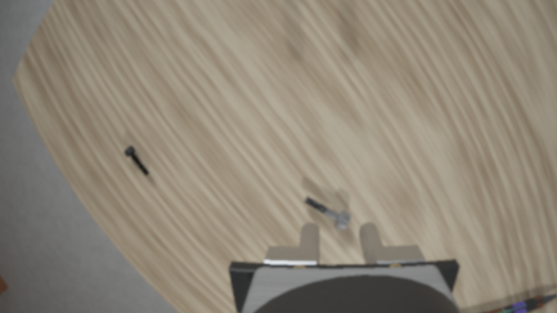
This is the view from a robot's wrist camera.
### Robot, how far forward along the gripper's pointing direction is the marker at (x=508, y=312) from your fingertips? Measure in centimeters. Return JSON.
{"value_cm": 4.7}

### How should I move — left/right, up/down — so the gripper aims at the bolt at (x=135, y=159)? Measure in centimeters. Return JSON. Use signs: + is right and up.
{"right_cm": -15.4, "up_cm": 2.5}

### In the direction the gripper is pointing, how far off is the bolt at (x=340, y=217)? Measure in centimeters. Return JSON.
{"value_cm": 5.3}

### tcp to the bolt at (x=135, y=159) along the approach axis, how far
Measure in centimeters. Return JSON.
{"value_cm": 5.8}

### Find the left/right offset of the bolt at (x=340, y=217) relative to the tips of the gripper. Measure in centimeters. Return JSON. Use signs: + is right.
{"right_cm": 0.4}

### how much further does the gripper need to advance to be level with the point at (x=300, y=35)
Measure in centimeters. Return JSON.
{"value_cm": 6.2}

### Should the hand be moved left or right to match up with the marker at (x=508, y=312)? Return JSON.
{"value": "right"}

